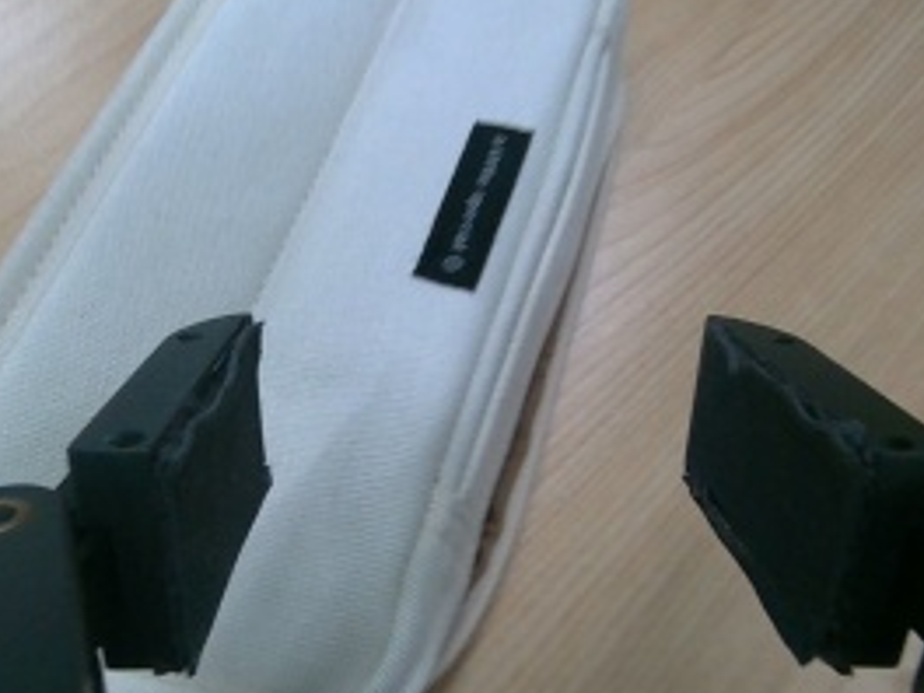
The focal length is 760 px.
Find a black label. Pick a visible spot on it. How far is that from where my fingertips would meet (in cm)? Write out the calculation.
Where the fingertips would meet: at (498, 395), depth ~ 11.2 cm
Black label: at (474, 204), depth ~ 20.3 cm
Ahead = object depth - fingertip depth = 20.3 - 11.2 = 9.1 cm
Right of the fingertips ~ 0.2 cm
Down from the fingertips ~ -4.9 cm
Distance = sqrt(ahead**2 + right**2 + down**2) = sqrt(9.1**2 + 0.2**2 + (-4.9)**2) = 10.3 cm
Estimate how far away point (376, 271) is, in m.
0.197
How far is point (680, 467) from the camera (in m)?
0.181
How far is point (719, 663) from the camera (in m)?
0.165
